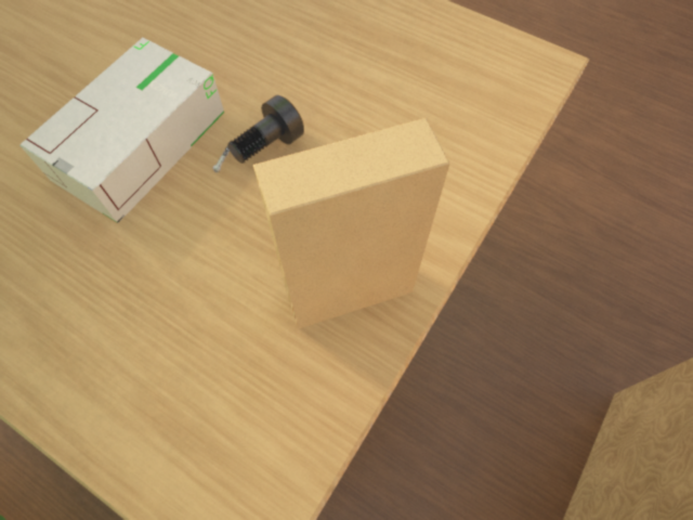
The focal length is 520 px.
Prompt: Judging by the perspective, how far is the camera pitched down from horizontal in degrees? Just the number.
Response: 64

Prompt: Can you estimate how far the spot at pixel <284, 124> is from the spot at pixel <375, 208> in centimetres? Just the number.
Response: 18.6

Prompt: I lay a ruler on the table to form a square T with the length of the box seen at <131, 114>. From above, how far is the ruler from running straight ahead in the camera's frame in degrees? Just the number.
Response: 57

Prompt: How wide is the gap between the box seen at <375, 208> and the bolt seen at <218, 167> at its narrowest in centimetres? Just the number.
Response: 12.0

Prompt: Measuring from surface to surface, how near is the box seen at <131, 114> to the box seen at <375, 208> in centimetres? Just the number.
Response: 14.2

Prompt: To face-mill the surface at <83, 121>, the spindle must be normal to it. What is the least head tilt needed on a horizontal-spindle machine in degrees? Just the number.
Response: 90

